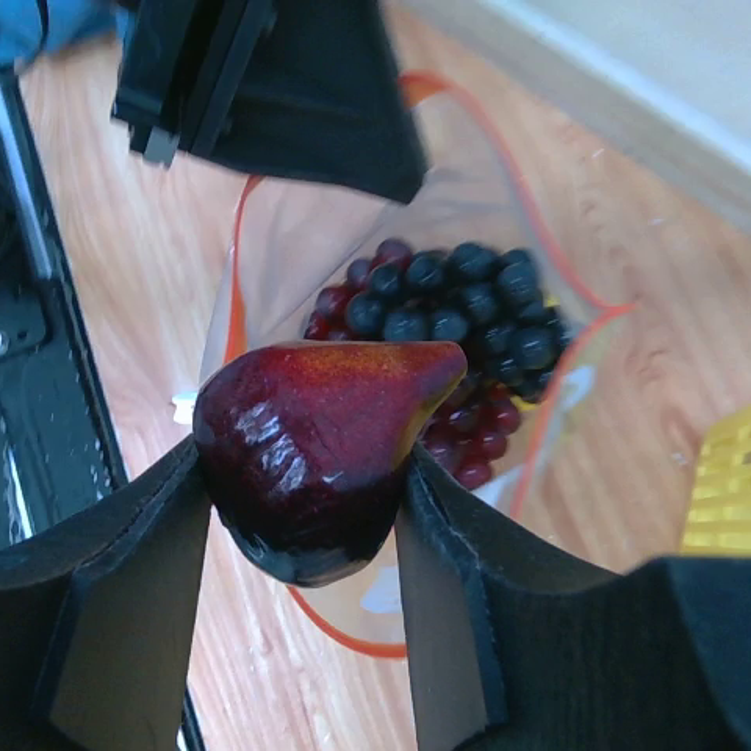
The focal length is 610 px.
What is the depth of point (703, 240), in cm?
41.6
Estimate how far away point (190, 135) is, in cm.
15.8
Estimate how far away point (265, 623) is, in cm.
39.5
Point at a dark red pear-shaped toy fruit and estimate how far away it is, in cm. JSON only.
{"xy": [309, 426], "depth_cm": 11.7}
